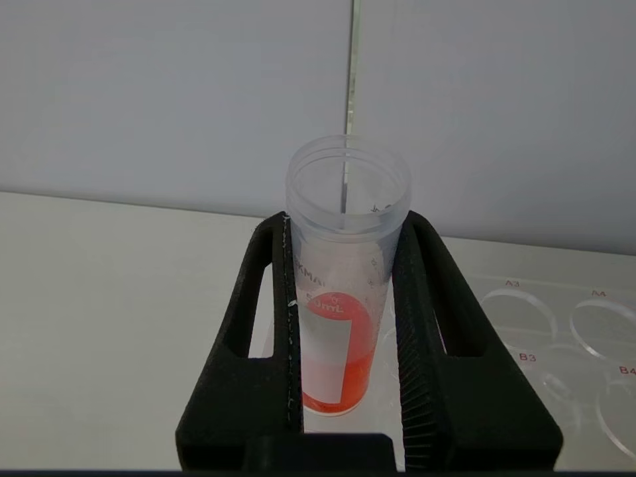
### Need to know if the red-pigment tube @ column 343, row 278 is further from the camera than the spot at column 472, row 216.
No

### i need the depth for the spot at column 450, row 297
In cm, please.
Approximately 10.3 cm

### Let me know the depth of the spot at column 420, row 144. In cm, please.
Approximately 26.9 cm

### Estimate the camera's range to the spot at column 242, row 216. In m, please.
Approximately 0.331 m

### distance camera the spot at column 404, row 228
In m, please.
Approximately 0.123 m

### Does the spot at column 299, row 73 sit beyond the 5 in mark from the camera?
Yes

